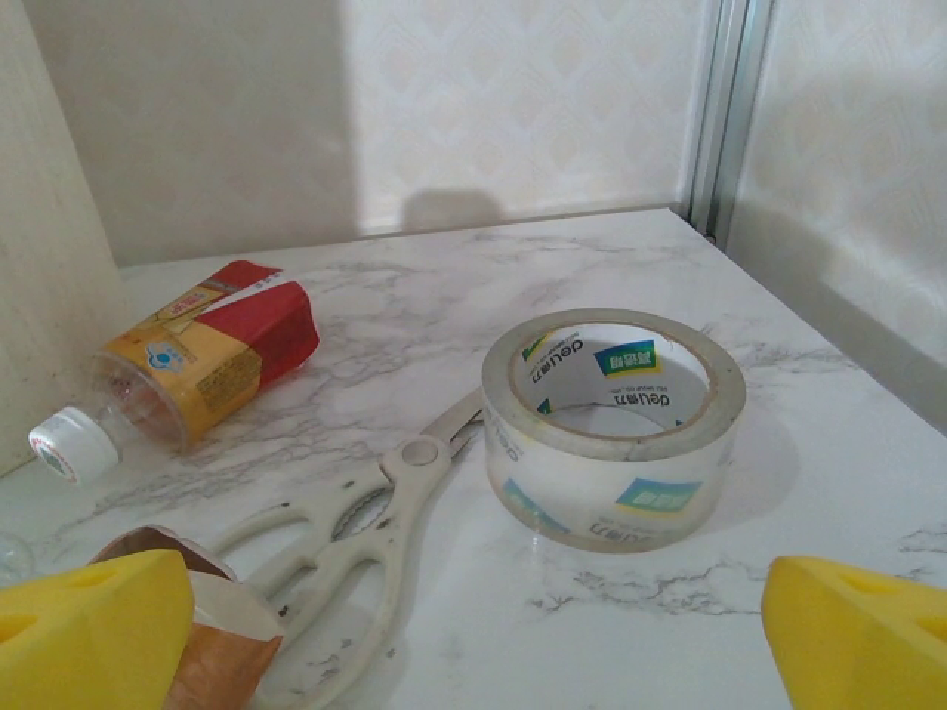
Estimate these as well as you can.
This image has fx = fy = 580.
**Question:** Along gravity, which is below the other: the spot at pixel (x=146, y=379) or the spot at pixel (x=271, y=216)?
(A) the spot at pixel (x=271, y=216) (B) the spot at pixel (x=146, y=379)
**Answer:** (A)

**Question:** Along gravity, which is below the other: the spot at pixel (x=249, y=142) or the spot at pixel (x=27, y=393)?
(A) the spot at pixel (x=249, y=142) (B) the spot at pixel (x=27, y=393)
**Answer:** (B)

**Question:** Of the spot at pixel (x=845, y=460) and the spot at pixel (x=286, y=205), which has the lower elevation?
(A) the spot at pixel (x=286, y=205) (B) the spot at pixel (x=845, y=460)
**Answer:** (B)

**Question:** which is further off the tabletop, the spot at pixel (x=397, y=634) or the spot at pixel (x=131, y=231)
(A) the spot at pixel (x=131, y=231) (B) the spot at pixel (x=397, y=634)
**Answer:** (A)

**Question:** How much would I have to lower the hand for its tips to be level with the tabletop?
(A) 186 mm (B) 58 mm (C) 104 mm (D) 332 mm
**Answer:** (C)

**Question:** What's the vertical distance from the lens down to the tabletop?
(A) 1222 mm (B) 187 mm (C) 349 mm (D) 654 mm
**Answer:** (B)

